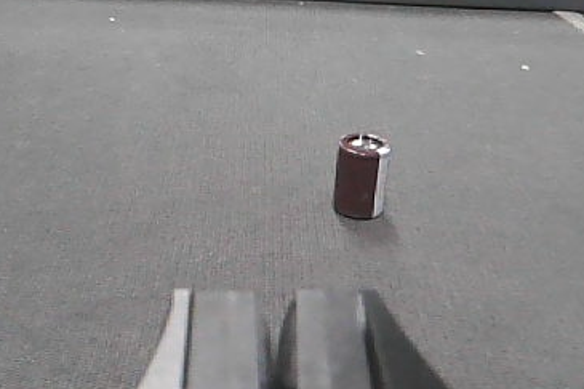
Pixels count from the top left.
Q1. Am I right that the small dark brown cylindrical capacitor is wider than 7 centimetres?
(A) No
(B) Yes
A1. (A)

Q2. Let me know the length of the small dark brown cylindrical capacitor.
(A) 10.7 centimetres
(B) 5.0 centimetres
A2. (B)

